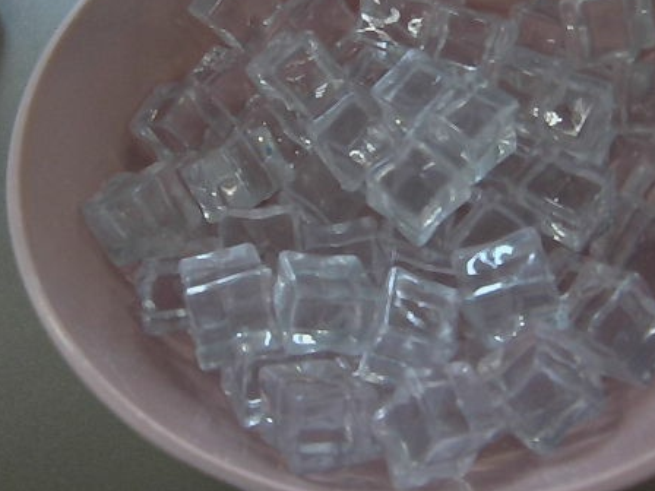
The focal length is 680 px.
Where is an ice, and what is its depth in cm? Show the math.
Pixel: (417, 328)
Endpoints: (401, 375), (431, 281)
Span in the image = √((431 - 401)² + (375 - 281)²) = 99 px
Real span ≈ 2.7 cm
Depth = focal length · real span / span in the image = 680 · 2.7 / 99 = 18.5 cm
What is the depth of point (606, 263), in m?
0.189
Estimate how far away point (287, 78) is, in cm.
22.6
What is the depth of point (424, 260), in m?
0.197
